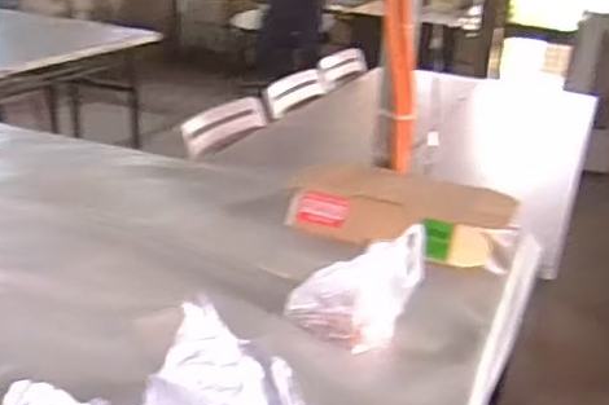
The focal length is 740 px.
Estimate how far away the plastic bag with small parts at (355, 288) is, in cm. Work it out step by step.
Edge pixels: (284, 314), (425, 246)
Physical size ≈ 19.4 cm
Size in the image = sqrt((425 - 284)^2 + (314 - 246)^2) = 157 px
Depth = focal length * physical size / size in the image = 740 * 19.4 / 157 = 91.4 cm
